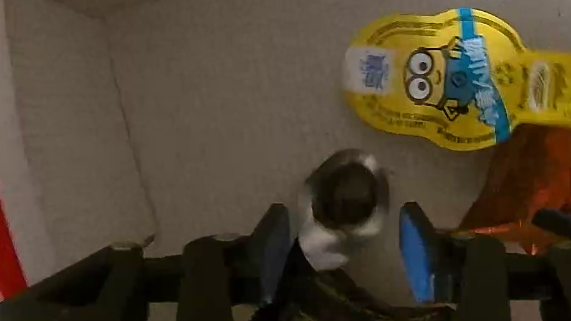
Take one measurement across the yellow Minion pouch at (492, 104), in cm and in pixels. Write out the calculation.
True span ≈ 4.6 cm
Opposite edges: (480, 148), (513, 30)
Apparent span = sqrt((513 - 480)^2 + (148 - 30)^2) = 123 px
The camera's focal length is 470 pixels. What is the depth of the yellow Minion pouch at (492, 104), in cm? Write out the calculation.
Depth = focal length * true span / apparent span = 470 * 4.6 / 123 = 17.6 cm
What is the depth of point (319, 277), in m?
0.167
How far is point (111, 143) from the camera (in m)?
0.167
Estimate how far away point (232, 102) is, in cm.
18.8
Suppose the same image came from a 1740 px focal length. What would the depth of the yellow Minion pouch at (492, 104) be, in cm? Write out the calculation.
Depth = focal length * true span / apparent span = 1740 * 4.6 / 123 = 65.1 cm
